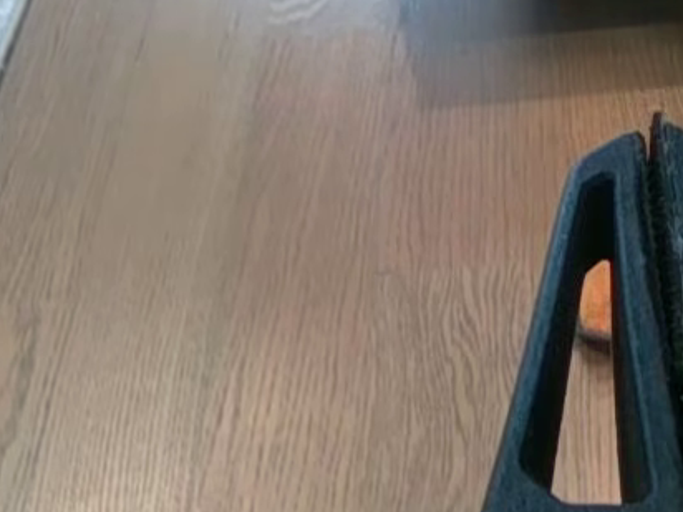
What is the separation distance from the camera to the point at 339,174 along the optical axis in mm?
985

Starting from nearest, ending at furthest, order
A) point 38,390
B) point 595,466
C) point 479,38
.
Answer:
point 595,466
point 38,390
point 479,38

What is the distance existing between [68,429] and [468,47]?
500 millimetres

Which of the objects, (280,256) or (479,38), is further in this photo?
(479,38)

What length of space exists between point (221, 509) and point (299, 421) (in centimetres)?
8.4

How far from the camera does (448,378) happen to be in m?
0.834

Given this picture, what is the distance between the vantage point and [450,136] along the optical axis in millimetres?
984

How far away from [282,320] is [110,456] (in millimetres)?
164

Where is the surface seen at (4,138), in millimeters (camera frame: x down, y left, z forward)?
(-116, 316, 1103)

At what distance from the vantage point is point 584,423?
31.73 inches

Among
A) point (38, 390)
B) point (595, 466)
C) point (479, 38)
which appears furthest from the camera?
point (479, 38)

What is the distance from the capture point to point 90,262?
989 millimetres

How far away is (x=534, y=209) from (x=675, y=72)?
0.684ft

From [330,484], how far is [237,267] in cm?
22.6

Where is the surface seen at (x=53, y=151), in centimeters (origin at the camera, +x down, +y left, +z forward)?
(-10.2, 26.5, 108.0)

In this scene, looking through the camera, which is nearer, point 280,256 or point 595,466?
point 595,466

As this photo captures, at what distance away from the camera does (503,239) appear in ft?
2.951

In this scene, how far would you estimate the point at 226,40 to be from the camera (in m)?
1.125

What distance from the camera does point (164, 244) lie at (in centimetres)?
98.2

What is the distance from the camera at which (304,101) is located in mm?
1050

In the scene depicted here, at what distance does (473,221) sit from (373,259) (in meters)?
0.091

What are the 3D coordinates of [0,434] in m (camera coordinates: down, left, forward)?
(0.138, 0.258, 0.906)
